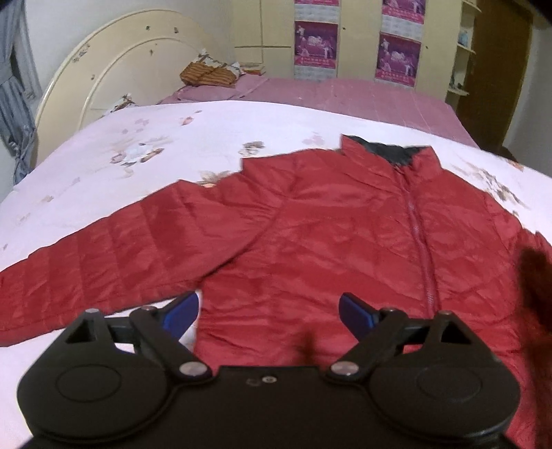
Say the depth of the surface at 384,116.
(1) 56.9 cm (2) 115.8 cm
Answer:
(2) 115.8 cm
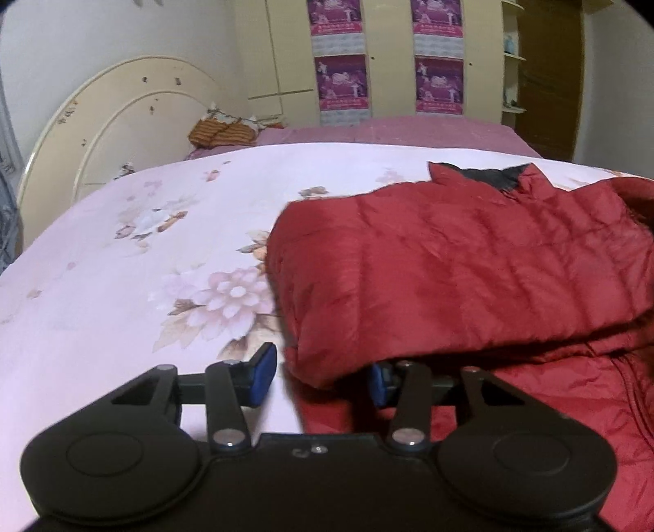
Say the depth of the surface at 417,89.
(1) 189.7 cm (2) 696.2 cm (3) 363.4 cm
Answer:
(1) 189.7 cm
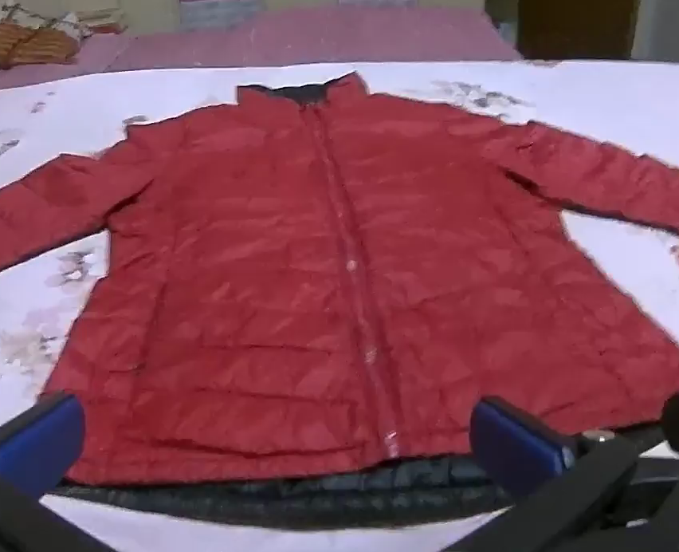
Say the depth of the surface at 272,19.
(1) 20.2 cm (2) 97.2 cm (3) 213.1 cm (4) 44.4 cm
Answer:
(3) 213.1 cm
